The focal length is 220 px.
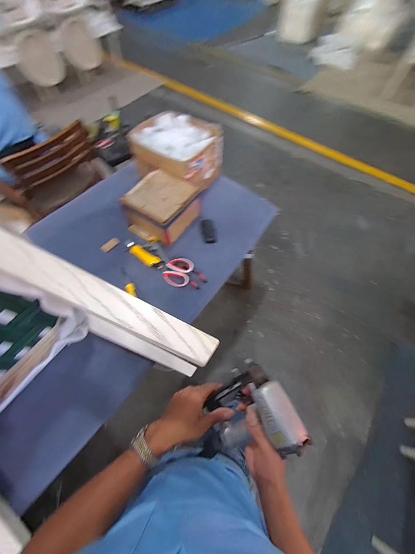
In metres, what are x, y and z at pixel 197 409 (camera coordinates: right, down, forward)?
(-0.018, 0.246, 0.408)

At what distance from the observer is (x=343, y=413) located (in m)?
1.253

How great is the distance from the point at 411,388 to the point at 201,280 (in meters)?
1.645

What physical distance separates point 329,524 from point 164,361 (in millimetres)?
1241

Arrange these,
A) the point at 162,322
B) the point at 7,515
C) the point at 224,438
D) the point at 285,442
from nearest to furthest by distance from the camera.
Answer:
the point at 162,322 < the point at 285,442 < the point at 224,438 < the point at 7,515

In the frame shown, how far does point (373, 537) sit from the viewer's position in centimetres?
102.3

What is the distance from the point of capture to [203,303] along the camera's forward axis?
786mm

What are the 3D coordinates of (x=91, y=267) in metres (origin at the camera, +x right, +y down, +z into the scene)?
(-0.414, -0.033, 0.784)

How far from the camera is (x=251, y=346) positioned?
4.696 ft

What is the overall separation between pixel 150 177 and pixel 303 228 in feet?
4.883

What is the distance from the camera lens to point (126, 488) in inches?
13.38

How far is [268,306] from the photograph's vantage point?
1.575 metres

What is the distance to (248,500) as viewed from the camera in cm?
38.5

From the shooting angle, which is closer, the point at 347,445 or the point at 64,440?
the point at 64,440

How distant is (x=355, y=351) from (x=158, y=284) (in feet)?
4.581

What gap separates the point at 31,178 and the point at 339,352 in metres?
2.118

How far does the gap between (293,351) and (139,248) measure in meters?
1.141

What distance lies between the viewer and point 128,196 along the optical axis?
81.1cm

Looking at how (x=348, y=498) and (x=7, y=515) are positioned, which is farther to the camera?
(x=348, y=498)

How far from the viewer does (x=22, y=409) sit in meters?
0.609

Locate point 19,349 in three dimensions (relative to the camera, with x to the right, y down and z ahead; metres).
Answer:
(-0.524, 0.202, 0.610)

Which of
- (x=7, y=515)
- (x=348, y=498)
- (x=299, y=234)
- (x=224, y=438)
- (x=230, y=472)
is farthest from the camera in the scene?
(x=299, y=234)
